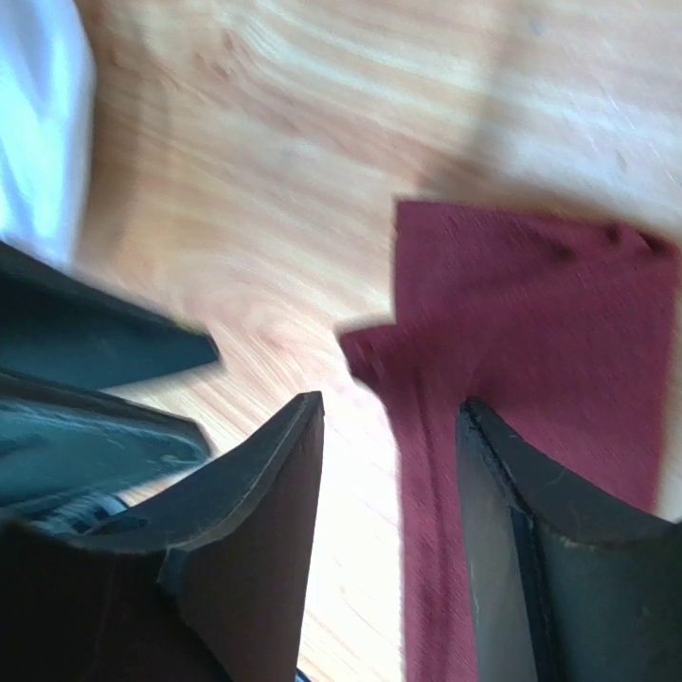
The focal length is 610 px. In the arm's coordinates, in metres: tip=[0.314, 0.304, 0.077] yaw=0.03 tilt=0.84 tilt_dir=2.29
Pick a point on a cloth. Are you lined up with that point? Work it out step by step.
Cloth: pixel (531, 330)
Where the gripper would land, going straight down: (458, 370)
Error right in the image ~ 0.019 m
Error up in the image ~ 0.014 m
Image right, in the arm's axes = (cos(yaw), sin(yaw)) = (cos(0.03), sin(0.03)) = (1.000, 0.030)
Image up, in the arm's axes = (-sin(yaw), cos(yaw)) = (-0.030, 1.000)
Move = error right * image right + error up * image up = 0.019 * (1.000, 0.030) + 0.014 * (-0.030, 1.000) = (0.019, 0.015) m
Goal = tip + move = (0.314, 0.304) + (0.019, 0.015) = (0.333, 0.319) m
Length of the move = sqrt(0.019**2 + 0.015**2) = 0.024 m
Lined up (within 0.02 m)? 0.024 >= 0.02, so no
